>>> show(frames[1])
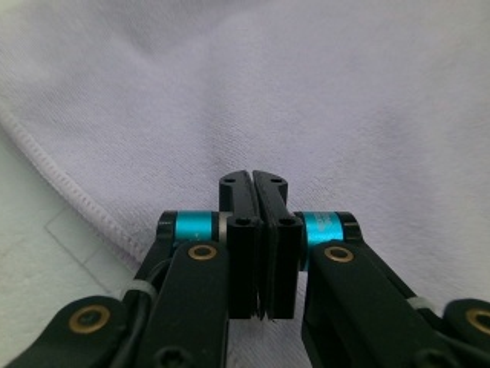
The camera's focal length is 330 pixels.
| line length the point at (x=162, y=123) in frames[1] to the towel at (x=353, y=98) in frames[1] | 10.0 cm |
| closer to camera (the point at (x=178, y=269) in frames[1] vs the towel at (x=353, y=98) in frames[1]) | The point at (x=178, y=269) in frames[1] |
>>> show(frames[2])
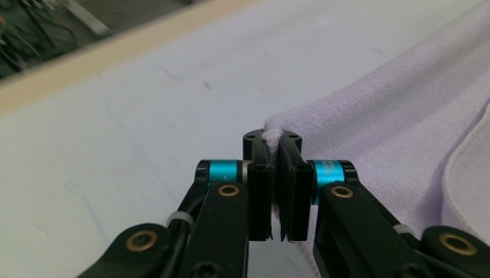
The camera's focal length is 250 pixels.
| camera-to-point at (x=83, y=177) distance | 20.3 cm |
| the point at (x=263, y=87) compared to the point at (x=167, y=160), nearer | The point at (x=167, y=160) |
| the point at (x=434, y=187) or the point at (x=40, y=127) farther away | The point at (x=40, y=127) |
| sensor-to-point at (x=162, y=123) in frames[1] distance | 16.0 cm |
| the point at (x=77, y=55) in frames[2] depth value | 29.0 cm |
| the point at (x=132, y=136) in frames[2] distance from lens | 22.5 cm |
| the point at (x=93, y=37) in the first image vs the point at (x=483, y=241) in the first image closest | The point at (x=483, y=241) in the first image |
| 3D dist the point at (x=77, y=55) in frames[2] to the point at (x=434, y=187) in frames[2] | 38.1 cm |
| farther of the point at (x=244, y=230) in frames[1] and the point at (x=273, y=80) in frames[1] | The point at (x=273, y=80) in frames[1] |
